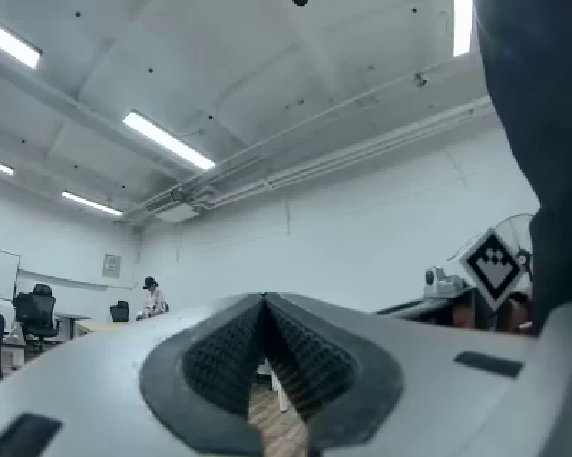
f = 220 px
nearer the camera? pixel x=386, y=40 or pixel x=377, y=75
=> Pixel x=386, y=40
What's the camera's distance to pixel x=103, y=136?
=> 2.32m
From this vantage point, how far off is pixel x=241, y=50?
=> 1.99m
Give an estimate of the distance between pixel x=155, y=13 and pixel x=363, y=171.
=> 3.42m
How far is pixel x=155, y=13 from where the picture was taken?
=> 1.29m
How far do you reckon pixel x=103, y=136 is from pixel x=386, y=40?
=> 4.22m
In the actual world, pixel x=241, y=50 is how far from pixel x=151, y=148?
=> 2.12m
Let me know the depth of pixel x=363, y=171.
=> 3.17m
